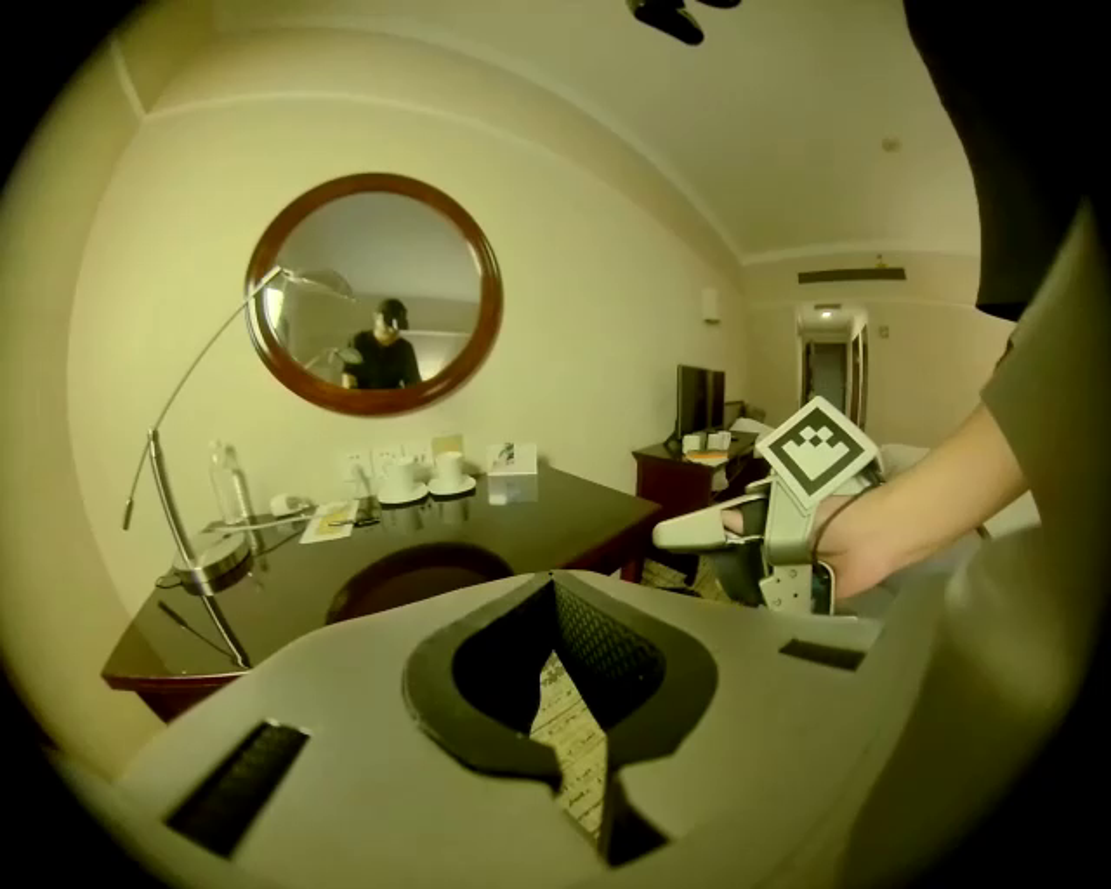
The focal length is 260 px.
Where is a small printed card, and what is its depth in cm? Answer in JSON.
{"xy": [511, 459], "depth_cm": 89.2}
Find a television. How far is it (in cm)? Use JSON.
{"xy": [700, 388], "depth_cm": 152.3}
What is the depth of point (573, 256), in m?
1.055
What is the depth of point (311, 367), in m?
0.565
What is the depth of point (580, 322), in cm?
111.8
